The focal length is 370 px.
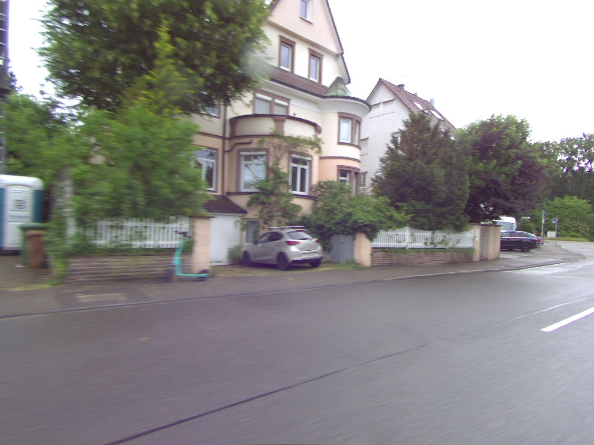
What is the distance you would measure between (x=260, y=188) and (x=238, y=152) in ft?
7.44

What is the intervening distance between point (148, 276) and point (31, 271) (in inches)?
99.7

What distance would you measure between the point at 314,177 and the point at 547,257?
1255cm

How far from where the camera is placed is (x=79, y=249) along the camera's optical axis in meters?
7.90

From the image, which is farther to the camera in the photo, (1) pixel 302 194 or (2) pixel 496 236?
(2) pixel 496 236

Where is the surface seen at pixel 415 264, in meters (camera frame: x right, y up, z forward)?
(4.50, -1.53, 13.95)

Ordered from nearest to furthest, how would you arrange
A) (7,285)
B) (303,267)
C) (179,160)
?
(7,285), (179,160), (303,267)

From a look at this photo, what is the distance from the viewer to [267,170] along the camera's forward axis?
56.3 feet

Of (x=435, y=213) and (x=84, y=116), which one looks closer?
(x=84, y=116)

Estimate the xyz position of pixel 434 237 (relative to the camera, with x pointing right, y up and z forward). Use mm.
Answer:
(6085, -653, 16337)

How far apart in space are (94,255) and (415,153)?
42.5 feet

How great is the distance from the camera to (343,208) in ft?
46.9

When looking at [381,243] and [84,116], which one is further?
[381,243]

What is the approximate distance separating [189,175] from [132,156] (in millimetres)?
1504

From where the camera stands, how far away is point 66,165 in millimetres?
8384

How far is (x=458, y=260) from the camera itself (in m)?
15.6

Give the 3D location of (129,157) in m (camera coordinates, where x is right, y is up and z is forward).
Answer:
(-4.10, 1.53, 8.87)

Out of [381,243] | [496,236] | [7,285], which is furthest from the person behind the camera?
[496,236]

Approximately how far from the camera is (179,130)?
27.7 ft

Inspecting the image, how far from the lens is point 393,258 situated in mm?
15034

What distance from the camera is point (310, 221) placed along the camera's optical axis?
54.3 ft

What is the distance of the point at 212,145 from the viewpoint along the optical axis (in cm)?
1755

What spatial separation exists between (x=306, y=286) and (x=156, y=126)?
202 inches
